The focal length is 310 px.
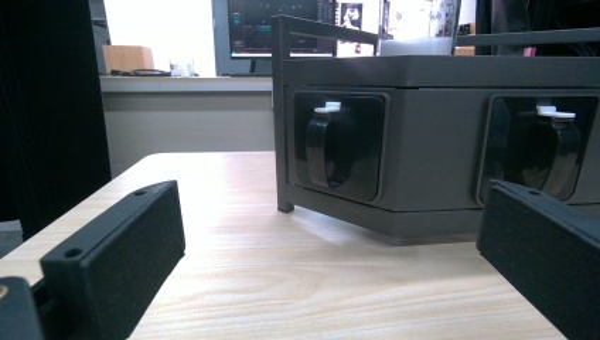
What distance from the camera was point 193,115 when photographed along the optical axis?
5.155 feet

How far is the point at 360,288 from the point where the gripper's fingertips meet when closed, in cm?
9.6

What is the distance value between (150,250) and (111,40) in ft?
15.062

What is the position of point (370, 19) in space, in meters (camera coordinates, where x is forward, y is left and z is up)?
(1.790, -0.409, 0.885)

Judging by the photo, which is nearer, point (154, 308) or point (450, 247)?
point (154, 308)

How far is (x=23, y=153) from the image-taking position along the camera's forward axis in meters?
0.987

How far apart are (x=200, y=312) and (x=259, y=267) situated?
0.165 feet

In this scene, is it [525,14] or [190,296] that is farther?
[525,14]

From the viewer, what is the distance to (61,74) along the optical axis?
1086 mm

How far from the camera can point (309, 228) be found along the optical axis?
0.260 meters

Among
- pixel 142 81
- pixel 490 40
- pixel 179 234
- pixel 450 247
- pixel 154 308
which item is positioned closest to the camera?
pixel 179 234

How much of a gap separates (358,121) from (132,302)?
0.171m

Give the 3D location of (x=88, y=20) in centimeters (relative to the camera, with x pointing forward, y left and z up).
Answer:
(115.6, 80.2, 56.9)

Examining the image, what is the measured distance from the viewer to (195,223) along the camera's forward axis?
26.9 centimetres

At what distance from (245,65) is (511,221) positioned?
336.6 centimetres

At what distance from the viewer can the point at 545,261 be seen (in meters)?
0.077

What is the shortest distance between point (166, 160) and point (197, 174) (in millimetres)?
103

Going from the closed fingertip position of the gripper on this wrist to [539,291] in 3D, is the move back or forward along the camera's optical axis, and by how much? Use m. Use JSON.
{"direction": "back", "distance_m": 0.035}

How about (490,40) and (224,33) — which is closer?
(490,40)

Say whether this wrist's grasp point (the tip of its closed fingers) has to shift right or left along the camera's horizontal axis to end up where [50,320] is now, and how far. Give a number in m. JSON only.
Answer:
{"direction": "left", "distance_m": 0.058}

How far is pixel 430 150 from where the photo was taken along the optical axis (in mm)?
203

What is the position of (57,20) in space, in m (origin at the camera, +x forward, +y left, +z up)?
(1.073, 0.853, 0.527)

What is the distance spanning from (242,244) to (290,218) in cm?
5.9

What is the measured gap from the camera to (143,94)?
4.941 feet

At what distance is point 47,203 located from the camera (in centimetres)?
106.5

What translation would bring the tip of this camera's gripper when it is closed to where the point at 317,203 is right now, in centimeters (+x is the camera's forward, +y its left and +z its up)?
(14.1, -0.5, -1.9)

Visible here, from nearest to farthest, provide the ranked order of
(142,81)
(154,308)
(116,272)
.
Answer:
(116,272), (154,308), (142,81)
